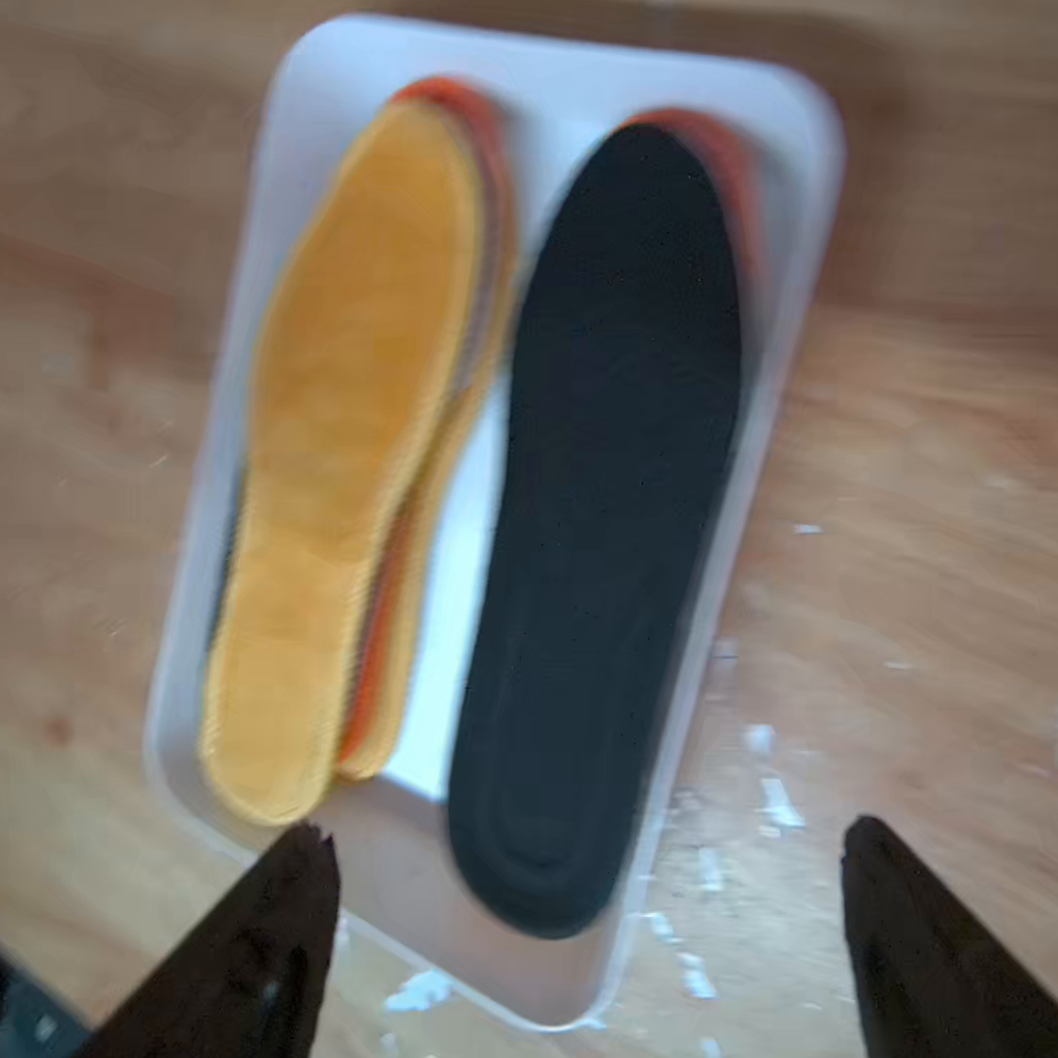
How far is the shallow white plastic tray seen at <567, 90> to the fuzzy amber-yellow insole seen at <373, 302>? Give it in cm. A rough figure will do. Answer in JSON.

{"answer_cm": 9}

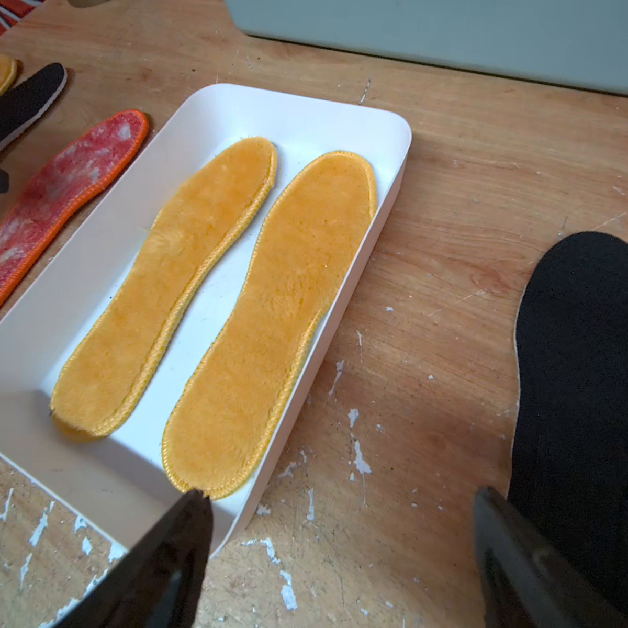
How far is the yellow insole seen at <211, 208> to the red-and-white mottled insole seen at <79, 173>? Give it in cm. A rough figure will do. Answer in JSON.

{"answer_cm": 15}

